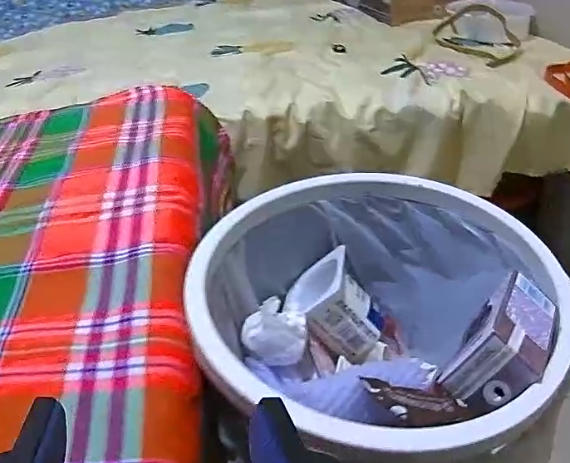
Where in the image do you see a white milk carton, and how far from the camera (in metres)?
(345, 308), 0.359 metres

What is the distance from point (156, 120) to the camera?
0.529 metres

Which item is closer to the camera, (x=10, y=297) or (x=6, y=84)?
(x=10, y=297)

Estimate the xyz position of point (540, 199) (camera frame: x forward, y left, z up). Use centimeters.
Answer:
(107.6, -59.7, 8.6)

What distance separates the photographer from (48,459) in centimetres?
8.8

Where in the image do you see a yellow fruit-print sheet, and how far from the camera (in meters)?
[341, 84], 0.804 meters

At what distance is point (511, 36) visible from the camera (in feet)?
3.396

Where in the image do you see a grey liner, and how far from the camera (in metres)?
[382, 200], 0.398 metres

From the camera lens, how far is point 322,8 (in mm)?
1416

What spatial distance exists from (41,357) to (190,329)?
0.277 feet

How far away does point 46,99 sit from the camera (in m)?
0.881

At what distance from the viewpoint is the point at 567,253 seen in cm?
104.4

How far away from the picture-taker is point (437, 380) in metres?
0.264

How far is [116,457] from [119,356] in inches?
2.49

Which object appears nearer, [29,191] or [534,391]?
[534,391]

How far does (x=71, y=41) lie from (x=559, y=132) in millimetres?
1218

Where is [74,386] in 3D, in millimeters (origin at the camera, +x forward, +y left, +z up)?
(233, 104, -78)

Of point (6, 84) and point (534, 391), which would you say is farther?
point (6, 84)

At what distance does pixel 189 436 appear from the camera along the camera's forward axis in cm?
22.3

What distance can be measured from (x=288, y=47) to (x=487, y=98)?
0.432m

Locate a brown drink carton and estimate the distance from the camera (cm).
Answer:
(507, 333), 23.3 cm

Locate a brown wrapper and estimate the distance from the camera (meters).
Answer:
(411, 396), 0.266 meters
